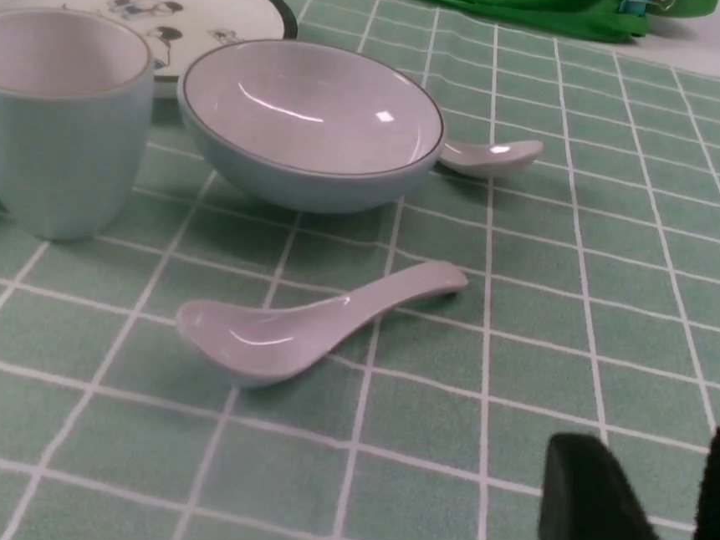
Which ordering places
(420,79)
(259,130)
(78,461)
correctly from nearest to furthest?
(78,461) < (259,130) < (420,79)

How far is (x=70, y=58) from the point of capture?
0.322m

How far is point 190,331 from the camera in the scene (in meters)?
0.288

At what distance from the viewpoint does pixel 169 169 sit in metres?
0.381

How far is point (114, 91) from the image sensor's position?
0.279m

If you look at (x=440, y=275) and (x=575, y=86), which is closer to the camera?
(x=440, y=275)

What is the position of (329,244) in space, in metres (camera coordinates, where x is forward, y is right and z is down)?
(0.359, -0.014, -0.012)

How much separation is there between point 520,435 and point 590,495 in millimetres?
204

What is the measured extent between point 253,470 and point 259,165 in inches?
4.98

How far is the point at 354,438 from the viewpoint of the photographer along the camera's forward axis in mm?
274

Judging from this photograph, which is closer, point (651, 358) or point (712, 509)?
point (712, 509)

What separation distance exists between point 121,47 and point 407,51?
26.3cm

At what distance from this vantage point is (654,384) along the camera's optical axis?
325 millimetres

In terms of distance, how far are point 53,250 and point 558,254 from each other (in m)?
0.238

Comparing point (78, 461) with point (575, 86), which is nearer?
point (78, 461)

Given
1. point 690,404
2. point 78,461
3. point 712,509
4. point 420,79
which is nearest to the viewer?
point 712,509

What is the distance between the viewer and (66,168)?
0.966ft

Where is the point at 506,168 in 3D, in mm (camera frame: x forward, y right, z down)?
(407, 79, -55)

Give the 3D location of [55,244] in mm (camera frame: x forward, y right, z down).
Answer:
(325, -128, -11)

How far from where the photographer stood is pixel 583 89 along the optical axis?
0.546 m

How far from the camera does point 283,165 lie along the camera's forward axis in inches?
12.39

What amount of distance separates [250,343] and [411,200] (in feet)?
0.450

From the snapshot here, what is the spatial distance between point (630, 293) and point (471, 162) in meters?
0.110
